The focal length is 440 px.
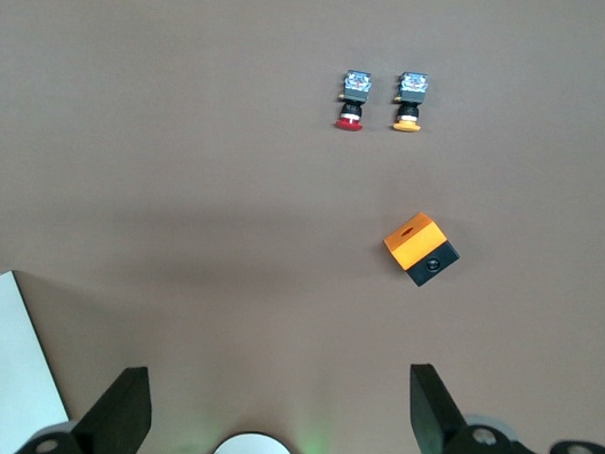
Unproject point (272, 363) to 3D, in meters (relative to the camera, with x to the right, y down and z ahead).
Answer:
(-0.048, 0.221, 0.727)

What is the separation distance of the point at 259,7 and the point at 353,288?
0.438 meters

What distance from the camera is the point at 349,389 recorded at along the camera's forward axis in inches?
28.84

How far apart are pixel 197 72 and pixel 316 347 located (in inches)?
18.09

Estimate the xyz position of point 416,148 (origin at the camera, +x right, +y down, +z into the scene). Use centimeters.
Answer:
(16.8, -11.6, 64.5)

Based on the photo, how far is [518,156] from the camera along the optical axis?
642 mm

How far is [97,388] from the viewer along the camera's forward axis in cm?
74.7

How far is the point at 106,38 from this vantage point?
628mm

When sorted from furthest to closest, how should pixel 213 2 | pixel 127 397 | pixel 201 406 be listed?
pixel 201 406
pixel 213 2
pixel 127 397

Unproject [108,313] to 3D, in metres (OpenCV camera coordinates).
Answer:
(-0.312, 0.139, 0.718)

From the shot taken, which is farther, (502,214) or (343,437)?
(343,437)

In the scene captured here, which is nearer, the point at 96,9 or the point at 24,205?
the point at 96,9

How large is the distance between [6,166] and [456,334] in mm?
746

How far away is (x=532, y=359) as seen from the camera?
27.93 inches

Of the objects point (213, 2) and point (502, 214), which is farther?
point (502, 214)

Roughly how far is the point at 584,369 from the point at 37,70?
0.965 m

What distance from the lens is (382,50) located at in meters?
0.617

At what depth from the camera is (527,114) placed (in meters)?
0.629

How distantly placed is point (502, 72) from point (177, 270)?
56.7 centimetres

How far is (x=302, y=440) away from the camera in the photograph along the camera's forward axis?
29.78 inches

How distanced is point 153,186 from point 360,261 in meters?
0.335

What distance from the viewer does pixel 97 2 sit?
24.32 inches

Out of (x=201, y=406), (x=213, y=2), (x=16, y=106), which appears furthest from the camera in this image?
(x=201, y=406)
